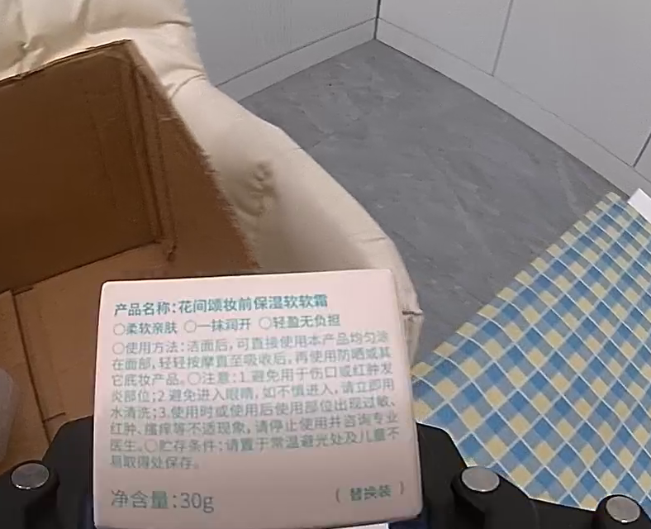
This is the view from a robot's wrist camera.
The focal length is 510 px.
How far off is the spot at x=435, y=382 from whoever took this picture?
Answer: 0.364 m
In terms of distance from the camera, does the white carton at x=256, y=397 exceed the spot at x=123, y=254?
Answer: no
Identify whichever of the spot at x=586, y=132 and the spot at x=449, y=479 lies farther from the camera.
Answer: the spot at x=586, y=132
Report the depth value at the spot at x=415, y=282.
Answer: 0.985 m
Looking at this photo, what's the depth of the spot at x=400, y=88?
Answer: 1.372 m
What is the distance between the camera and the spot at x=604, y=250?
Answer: 0.456 m
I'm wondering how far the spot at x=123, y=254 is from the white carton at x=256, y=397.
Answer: 0.414 m
